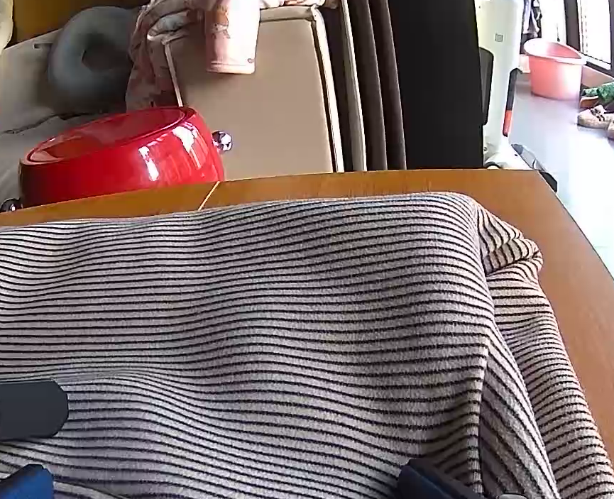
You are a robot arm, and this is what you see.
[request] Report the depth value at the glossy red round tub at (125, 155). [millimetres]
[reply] 535 millimetres
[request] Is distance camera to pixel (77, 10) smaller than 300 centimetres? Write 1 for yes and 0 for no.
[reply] 1
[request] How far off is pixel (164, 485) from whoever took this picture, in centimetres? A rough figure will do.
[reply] 14 centimetres
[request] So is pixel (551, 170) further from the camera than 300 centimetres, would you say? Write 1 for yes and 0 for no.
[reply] 0
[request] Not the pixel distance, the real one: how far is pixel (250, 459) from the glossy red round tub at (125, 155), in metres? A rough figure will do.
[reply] 0.45 metres
